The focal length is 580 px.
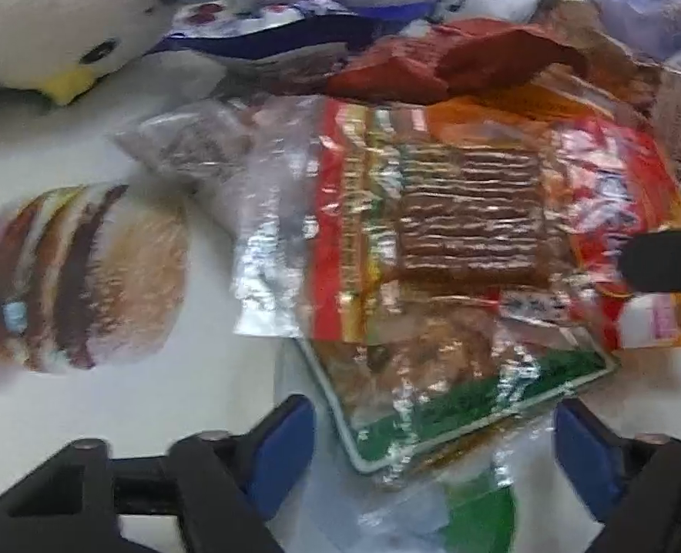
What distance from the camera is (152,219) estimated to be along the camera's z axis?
8.73 inches

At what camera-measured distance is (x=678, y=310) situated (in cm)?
17.1

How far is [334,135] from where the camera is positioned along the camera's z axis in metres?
0.200

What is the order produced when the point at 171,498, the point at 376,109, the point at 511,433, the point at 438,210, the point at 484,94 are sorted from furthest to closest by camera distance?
1. the point at 484,94
2. the point at 376,109
3. the point at 438,210
4. the point at 511,433
5. the point at 171,498

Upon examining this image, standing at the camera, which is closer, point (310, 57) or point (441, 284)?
point (441, 284)

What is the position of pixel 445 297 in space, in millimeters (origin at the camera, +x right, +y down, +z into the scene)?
(33, 7, 181)

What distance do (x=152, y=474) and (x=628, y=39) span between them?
29.6 centimetres

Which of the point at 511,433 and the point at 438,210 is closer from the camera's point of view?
the point at 511,433

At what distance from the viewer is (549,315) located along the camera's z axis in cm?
17.8

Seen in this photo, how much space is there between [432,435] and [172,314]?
0.095 metres

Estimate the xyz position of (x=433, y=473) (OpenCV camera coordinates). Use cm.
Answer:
(2.6, 5.7, 15.9)

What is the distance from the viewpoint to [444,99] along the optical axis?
0.804 ft

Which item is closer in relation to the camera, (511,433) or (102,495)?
(102,495)

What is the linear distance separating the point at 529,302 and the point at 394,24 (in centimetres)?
19.2

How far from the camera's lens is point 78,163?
241 millimetres

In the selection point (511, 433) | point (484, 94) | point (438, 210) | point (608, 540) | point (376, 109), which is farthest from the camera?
point (484, 94)

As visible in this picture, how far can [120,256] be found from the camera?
0.680 feet

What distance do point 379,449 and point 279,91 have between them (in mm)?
180

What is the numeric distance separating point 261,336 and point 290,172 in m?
0.056

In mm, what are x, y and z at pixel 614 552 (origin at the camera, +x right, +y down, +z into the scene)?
(33, 36, 61)

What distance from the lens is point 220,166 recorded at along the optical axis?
8.37 inches

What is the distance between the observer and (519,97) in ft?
0.758

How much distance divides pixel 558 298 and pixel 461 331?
0.036 m
